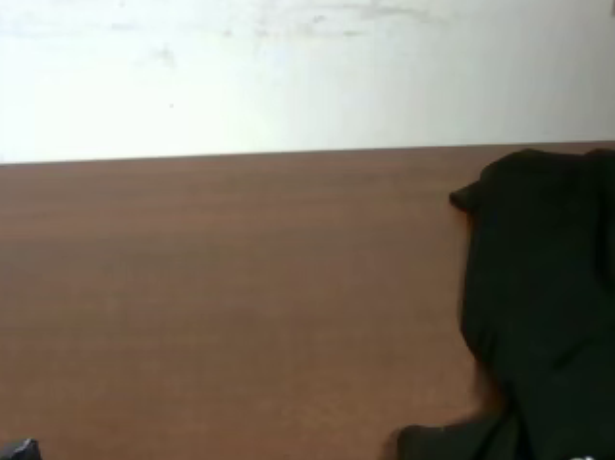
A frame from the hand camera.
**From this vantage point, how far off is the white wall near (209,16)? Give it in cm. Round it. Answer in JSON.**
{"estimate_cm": 56}

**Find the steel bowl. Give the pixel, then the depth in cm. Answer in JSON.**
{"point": null, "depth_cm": null}

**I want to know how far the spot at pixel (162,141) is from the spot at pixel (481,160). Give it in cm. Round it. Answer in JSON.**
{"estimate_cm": 31}

